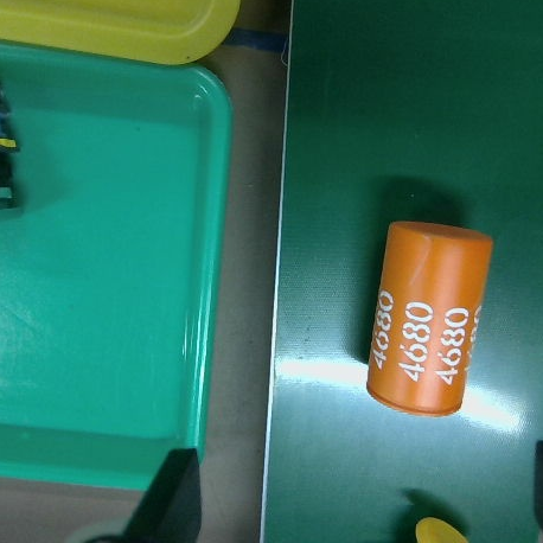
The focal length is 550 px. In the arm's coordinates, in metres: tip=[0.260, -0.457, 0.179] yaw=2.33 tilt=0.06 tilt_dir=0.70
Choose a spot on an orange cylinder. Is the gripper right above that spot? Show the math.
Orange cylinder: pixel (434, 275)
Where the gripper would land: (348, 342)
Gap right in the picture ≈ 0.034 m
Gap up in the picture ≈ 0.041 m
Picture right, in the arm's axes = (cos(yaw), sin(yaw)) = (cos(2.33), sin(2.33)) = (-0.688, 0.725)
Picture up, in the arm's axes = (-sin(yaw), cos(yaw)) = (-0.725, -0.688)
Move = gap right × picture right + gap up × picture up = 0.034 × (-0.688, 0.725) + 0.041 × (-0.725, -0.688) = (-0.053, -0.004) m
New position = tip + move = (0.260, -0.457) + (-0.053, -0.004) = (0.207, -0.461) m
Distance to move = √((-0.053)² + (-0.004)²) = 0.053 m
Lined up (within 0.02 m)? 0.053 ≥ 0.02, so no
